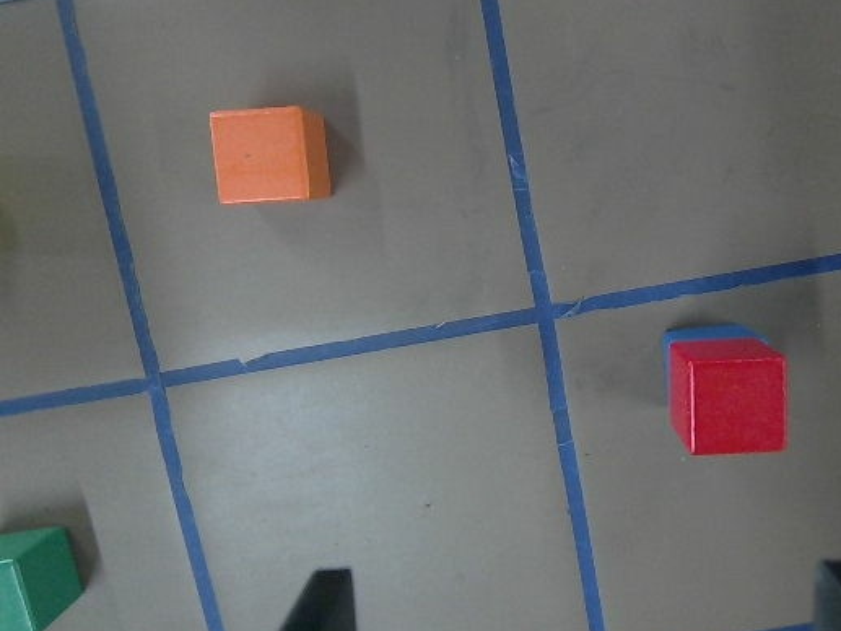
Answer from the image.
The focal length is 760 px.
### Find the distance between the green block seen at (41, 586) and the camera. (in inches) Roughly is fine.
18 inches

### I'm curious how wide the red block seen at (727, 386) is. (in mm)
64 millimeters

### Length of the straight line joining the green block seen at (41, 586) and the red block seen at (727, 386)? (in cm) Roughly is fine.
42 centimeters

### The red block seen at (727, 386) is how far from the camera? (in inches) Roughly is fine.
15 inches

